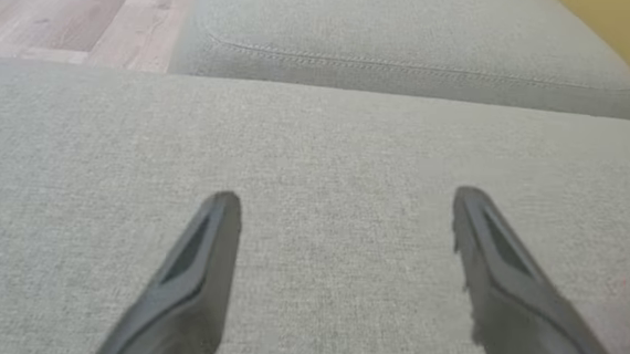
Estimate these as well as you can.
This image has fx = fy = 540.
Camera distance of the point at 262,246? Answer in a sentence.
From the lens, the point at 262,246 is about 25.3 centimetres away.
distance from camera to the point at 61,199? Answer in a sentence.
The range from the camera to the point at 61,199 is 26.6 centimetres.
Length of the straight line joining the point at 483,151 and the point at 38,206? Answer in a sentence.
The Euclidean distance from the point at 483,151 to the point at 38,206 measures 25.9 centimetres.
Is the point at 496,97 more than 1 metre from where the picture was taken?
no
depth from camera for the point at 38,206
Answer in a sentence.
Seen from the camera, the point at 38,206 lies at a depth of 26.1 centimetres.
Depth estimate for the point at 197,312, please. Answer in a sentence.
Looking through the camera, the point at 197,312 is about 8.2 centimetres away.
